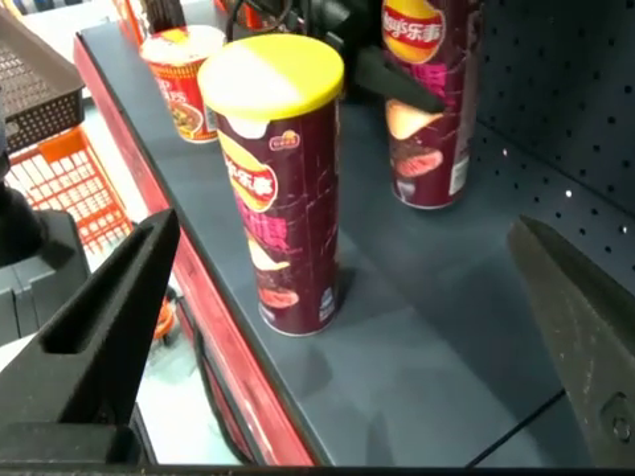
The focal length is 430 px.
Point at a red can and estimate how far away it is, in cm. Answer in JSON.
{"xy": [177, 48], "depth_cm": 45.3}
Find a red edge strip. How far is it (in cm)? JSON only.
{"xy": [271, 429], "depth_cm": 32.2}
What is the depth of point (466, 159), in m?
0.364
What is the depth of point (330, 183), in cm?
23.9
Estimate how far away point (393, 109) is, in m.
0.333
